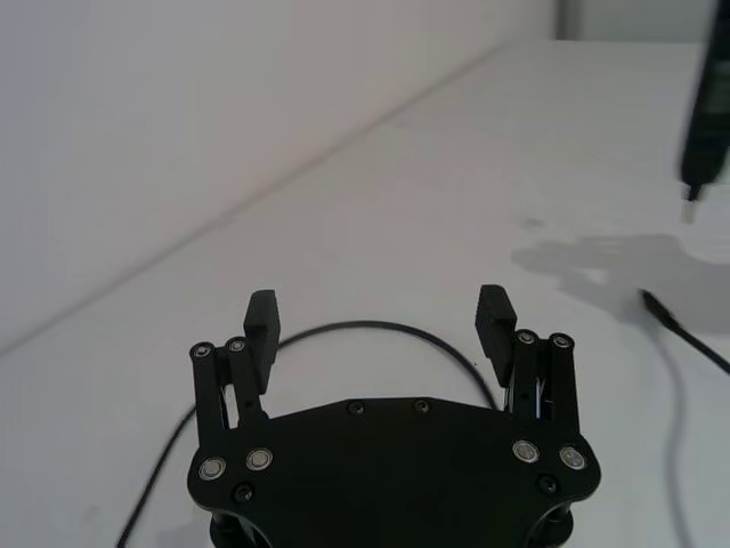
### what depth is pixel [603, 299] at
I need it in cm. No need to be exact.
32 centimeters, roughly.

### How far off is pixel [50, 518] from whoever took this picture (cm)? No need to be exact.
That's 29 centimeters.

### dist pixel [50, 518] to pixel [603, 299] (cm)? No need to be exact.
About 40 centimeters apart.

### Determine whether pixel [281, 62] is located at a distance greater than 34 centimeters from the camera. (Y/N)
Y

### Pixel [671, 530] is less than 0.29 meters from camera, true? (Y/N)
Y

